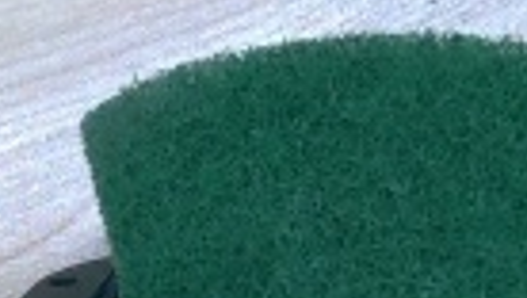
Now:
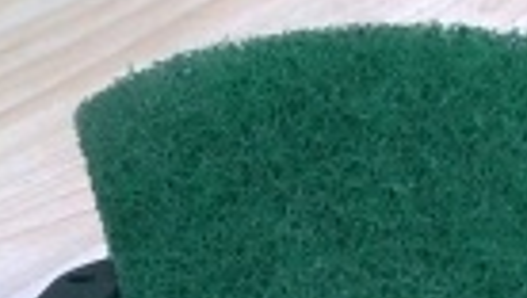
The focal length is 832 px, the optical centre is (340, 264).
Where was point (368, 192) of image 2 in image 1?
moved
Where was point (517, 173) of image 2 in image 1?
moved
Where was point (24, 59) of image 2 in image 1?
out of view
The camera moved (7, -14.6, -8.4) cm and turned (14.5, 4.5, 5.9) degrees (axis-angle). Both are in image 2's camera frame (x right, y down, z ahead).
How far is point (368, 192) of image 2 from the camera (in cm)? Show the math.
Match in image 1: it moved, so can't triangulate
Estimated depth ≈ 7.4 cm
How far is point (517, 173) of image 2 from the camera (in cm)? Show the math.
Match in image 1: it moved, so can't triangulate
Estimated depth ≈ 7.4 cm
